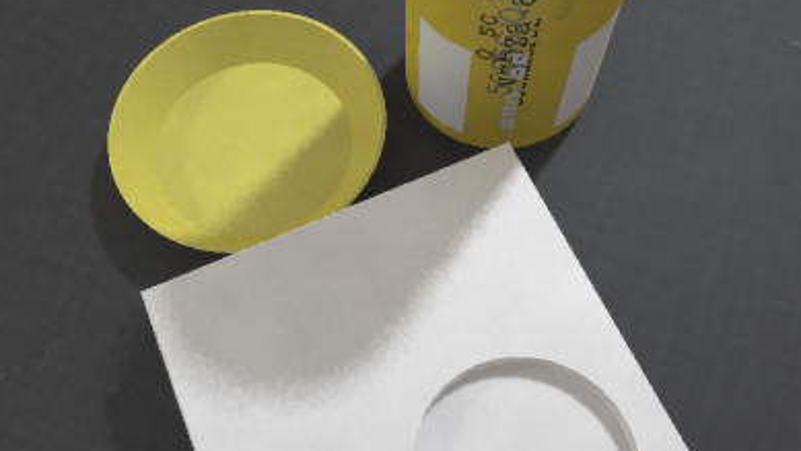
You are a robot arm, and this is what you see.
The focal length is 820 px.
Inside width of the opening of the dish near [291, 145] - 3 inches
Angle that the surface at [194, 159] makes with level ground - 0 deg
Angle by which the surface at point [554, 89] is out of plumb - 0 deg
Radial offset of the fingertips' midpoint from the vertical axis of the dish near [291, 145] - 5 inches
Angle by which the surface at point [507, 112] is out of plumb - 0 deg
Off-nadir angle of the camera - 26 deg
